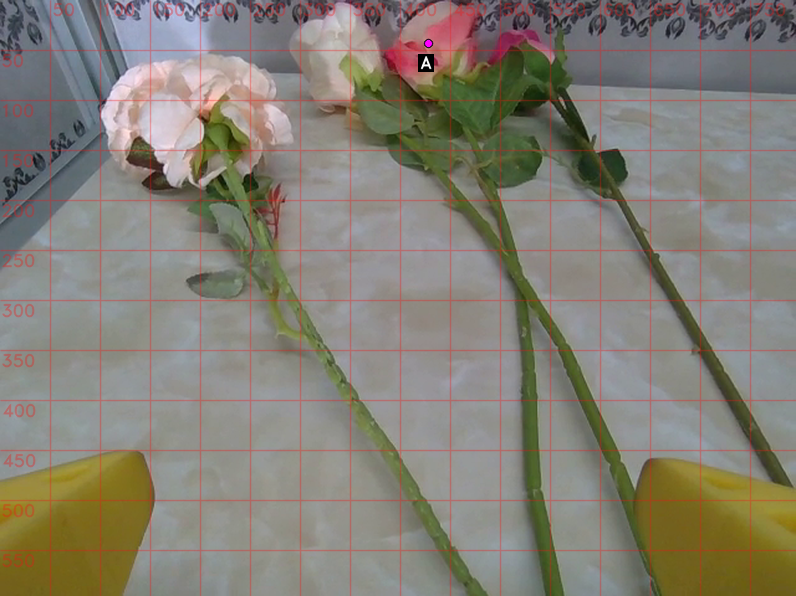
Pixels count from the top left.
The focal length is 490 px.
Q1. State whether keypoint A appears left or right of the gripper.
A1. Right.

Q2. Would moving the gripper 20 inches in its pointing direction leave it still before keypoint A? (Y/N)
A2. N.

